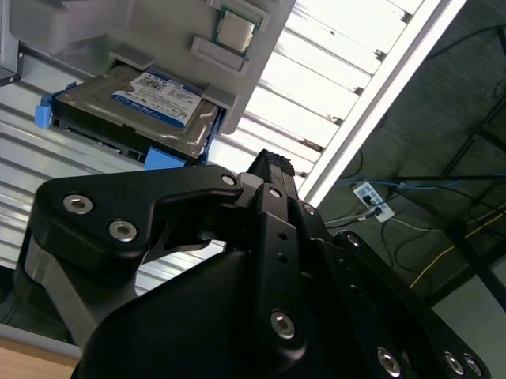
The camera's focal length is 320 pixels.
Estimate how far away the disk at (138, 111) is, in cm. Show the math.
Real size ≈ 10.1 cm
Endpoints: (77, 86), (207, 140)
Apparent size = √((207 - 77)² + (140 - 86)²) = 141 px
Depth = focal length × real size / apparent size = 320 × 10.1 / 141 = 22.9 cm
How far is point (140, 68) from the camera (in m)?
0.300
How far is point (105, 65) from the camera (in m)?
0.335
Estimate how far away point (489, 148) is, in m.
1.230
